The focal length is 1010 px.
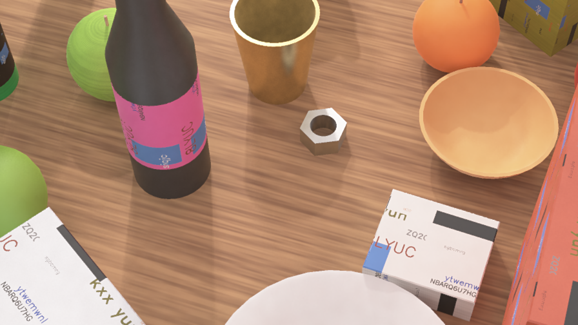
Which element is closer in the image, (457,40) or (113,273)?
(113,273)

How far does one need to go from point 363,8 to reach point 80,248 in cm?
35.6

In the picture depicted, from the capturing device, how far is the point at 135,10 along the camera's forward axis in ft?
2.04

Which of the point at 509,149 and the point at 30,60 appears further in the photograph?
the point at 30,60

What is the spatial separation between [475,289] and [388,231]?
0.07 m

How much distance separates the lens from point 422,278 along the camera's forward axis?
0.69 metres

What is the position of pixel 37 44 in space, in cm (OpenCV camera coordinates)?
(-21.5, -10.1, 86.1)

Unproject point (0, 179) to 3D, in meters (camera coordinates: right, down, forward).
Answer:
(-0.199, 0.012, 0.698)

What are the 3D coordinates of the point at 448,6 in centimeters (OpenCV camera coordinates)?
(12.5, -12.3, 79.3)

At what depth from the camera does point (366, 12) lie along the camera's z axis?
2.876ft

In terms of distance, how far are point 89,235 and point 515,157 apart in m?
0.33

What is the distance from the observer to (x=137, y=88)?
0.66m

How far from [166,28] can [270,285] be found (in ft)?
0.63

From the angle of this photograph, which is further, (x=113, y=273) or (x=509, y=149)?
(x=509, y=149)

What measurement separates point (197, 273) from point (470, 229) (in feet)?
0.65

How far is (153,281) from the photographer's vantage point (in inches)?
28.71

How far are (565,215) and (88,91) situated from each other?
1.392 ft

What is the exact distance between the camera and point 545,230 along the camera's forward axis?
0.52 m

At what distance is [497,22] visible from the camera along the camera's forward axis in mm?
804

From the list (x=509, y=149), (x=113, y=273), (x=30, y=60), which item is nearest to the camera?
(x=113, y=273)

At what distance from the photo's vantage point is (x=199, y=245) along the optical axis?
29.37 inches

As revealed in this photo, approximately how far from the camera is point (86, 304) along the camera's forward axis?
24.82 inches

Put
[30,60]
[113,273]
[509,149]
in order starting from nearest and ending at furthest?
[113,273], [509,149], [30,60]
